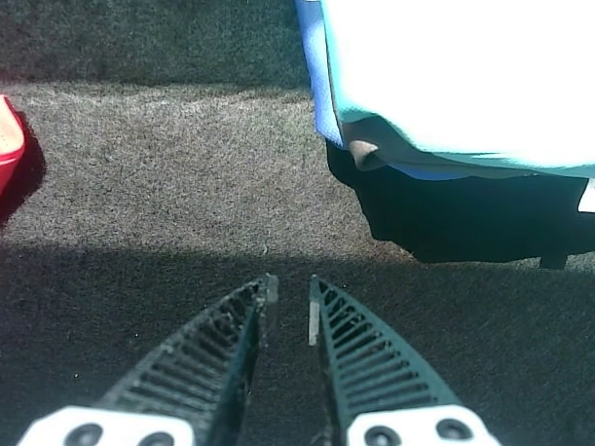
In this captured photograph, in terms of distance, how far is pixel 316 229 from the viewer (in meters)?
0.238

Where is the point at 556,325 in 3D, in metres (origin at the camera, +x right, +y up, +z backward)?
(0.144, -0.057, -0.249)

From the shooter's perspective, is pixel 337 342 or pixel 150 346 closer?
pixel 337 342

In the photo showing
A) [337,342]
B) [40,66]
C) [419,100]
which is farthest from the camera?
[40,66]

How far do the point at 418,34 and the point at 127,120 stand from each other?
0.490ft

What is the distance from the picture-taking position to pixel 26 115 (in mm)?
226

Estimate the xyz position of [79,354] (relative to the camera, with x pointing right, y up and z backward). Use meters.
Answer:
(-0.114, -0.069, -0.231)

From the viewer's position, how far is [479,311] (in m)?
0.246

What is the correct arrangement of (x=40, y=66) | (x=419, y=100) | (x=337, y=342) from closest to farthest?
(x=337, y=342), (x=419, y=100), (x=40, y=66)

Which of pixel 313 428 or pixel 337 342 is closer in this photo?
pixel 337 342

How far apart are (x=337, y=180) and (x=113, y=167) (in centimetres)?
11.8

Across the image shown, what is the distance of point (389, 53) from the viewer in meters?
0.158

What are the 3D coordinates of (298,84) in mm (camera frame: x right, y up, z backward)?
(0, 73, -233)

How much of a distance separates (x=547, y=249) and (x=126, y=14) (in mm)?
257

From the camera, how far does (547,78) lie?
15.7cm

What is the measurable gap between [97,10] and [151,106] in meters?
0.055

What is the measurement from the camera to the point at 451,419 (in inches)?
3.11

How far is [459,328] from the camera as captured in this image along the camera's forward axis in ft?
0.807

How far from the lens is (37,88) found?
22.6 centimetres

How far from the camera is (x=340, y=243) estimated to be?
239 mm

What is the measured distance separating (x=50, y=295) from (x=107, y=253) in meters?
0.037

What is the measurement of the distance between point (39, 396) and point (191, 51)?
19.7cm
